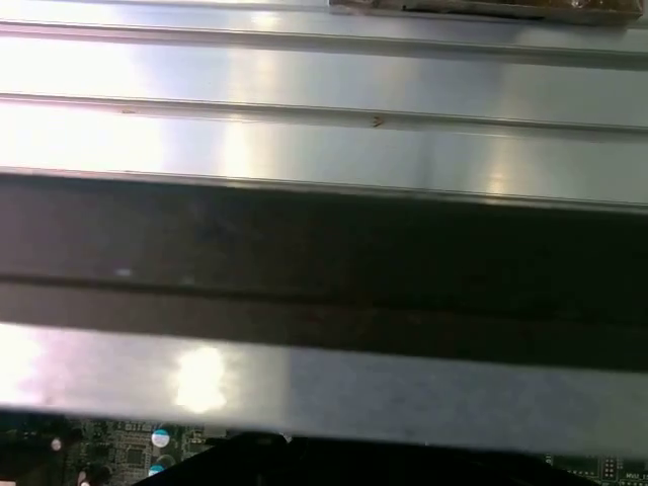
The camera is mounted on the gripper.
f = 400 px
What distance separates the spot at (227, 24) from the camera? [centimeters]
21.5 cm
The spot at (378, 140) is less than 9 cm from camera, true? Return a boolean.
false
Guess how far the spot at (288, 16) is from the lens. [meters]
0.215 m
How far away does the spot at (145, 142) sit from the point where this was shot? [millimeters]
213 mm
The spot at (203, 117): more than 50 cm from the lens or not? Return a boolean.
false
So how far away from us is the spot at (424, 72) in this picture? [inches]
8.4 in
